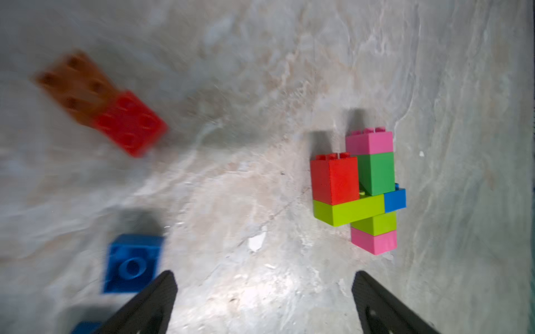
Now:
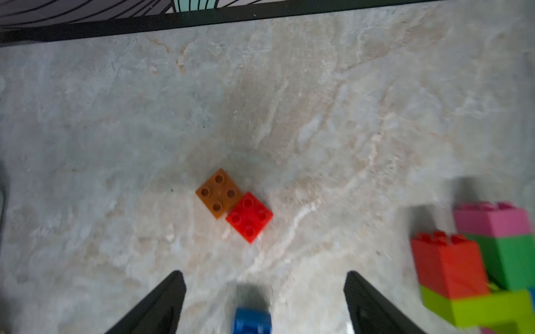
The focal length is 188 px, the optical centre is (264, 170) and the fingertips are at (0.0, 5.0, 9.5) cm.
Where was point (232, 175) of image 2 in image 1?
[107, 69]
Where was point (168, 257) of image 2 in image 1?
[3, 179]
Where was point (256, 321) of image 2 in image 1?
[144, 244]
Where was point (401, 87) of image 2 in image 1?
[319, 6]
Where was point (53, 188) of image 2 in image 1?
out of view
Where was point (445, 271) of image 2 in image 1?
[331, 181]
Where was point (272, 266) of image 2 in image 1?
[168, 188]
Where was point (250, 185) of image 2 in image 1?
[136, 89]
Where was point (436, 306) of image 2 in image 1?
[323, 214]
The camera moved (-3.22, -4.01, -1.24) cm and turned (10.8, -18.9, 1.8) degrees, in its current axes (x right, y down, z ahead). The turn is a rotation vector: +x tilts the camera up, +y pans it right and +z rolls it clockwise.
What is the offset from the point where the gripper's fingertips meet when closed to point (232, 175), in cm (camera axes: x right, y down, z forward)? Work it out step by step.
Match in image 1: (107, 69)
Lens distortion: small, but non-square pixels can throw off triangulation
Estimated depth: about 19.2 cm
Right of the camera = (x - centre x) * depth / focal length = (232 - 264) * 19.2 / 188 = -3.3 cm
Down from the camera = (y - centre y) * depth / focal length = (175 - 170) * 19.2 / 188 = 0.5 cm
From the fingertips = (right, down, depth) - fingertips = (-3.3, 0.5, 19.2) - (0.0, 5.0, 9.5) = (-3.3, -4.5, 9.7) cm
Would closing now pinch that exact spot? no
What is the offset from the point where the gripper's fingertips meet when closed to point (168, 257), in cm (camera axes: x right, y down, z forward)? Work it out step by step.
Match in image 1: (3, 179)
Lens distortion: small, but non-square pixels can throw off triangulation
Estimated depth: about 18.2 cm
Right of the camera: about -9.3 cm
Down from the camera: about 7.9 cm
From the fingertips = (right, down, depth) - fingertips = (-9.3, 7.9, 18.2) - (0.0, 5.0, 9.5) = (-9.3, 2.9, 8.7) cm
Would closing now pinch that exact spot? no
